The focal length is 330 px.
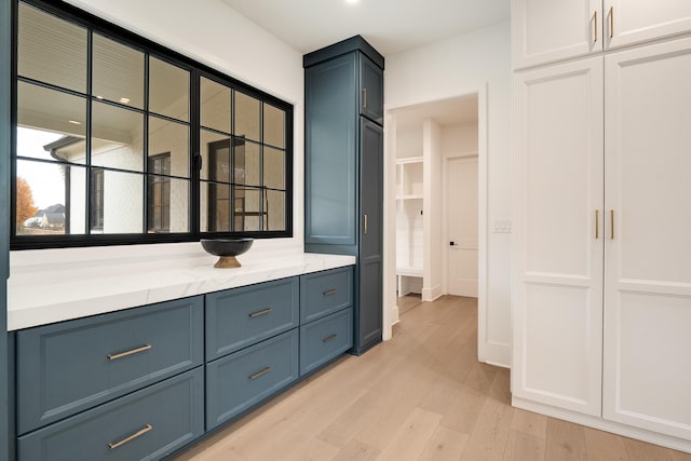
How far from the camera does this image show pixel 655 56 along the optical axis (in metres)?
1.70

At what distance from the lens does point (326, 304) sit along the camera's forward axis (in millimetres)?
2555

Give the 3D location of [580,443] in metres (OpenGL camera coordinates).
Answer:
(1.22, -1.11, -1.74)

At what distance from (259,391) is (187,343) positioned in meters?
0.62

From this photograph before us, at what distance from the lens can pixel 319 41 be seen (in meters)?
2.93

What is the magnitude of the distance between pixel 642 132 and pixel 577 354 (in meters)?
1.25

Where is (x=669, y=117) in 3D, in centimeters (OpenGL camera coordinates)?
(163, 57, -168)

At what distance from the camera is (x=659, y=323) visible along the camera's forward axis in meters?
1.71

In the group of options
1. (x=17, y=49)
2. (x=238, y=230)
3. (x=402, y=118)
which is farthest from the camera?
(x=402, y=118)

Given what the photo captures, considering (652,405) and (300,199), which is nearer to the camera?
(652,405)

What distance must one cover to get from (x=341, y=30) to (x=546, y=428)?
3134mm

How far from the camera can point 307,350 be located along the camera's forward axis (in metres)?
2.36

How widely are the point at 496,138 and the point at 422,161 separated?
2364 mm

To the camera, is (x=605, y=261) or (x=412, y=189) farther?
(x=412, y=189)

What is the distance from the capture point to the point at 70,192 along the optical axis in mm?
1800

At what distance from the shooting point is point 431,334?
11.2 feet

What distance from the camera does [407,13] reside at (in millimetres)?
2566

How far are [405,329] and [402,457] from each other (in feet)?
6.52

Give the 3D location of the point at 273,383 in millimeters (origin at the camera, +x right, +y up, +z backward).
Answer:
(-449, -958, -2086)

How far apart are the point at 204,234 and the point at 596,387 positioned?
2.60m

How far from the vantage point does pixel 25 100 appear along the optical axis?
164 cm

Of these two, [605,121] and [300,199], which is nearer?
[605,121]

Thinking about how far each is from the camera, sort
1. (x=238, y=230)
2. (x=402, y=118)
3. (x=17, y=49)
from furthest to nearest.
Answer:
1. (x=402, y=118)
2. (x=238, y=230)
3. (x=17, y=49)
